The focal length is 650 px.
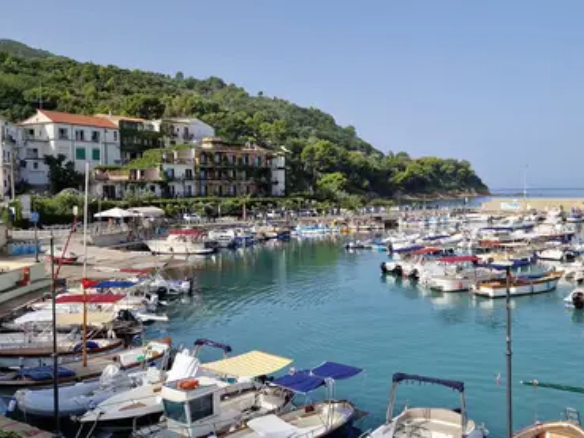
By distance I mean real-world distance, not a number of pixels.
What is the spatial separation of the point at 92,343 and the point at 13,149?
186 feet

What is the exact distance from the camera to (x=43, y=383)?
23.3m

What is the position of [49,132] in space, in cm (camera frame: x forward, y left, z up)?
(8230, 2908, 1052)

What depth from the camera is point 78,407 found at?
68.7 feet

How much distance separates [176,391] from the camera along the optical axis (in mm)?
17764

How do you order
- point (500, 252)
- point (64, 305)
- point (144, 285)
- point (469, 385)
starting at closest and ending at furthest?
point (469, 385) < point (64, 305) < point (144, 285) < point (500, 252)

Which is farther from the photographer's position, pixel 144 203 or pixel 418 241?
pixel 144 203

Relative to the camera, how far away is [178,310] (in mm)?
38520

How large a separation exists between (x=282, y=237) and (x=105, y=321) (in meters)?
51.1

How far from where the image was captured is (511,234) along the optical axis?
2768 inches

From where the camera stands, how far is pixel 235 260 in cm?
6188

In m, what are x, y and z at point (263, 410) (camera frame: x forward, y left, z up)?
(19.35, 0.82, -5.62)

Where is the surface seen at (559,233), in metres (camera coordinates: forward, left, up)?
(71.37, -30.15, -1.61)

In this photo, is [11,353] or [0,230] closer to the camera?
[11,353]

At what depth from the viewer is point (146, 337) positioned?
32.2 metres

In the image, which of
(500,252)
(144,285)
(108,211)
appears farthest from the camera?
(108,211)

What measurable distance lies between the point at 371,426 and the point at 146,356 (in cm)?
934

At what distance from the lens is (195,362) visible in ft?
66.0

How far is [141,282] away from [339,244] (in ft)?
128

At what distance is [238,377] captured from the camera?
20.4 m

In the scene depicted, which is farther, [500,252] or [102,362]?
[500,252]

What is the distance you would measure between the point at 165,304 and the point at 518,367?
2189 cm

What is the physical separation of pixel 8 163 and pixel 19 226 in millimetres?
11723
